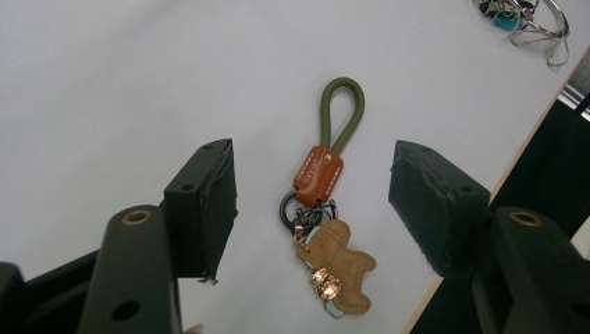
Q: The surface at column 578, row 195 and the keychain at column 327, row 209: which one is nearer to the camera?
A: The keychain at column 327, row 209
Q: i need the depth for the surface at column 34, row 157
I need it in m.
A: Approximately 0.185 meters
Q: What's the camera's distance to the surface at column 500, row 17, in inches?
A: Approximately 11.2 inches
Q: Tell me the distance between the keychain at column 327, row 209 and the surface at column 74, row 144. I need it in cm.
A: Approximately 16.8 centimeters
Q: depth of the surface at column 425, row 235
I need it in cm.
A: Approximately 8.9 centimeters
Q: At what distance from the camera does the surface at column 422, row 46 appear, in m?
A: Approximately 0.264 meters
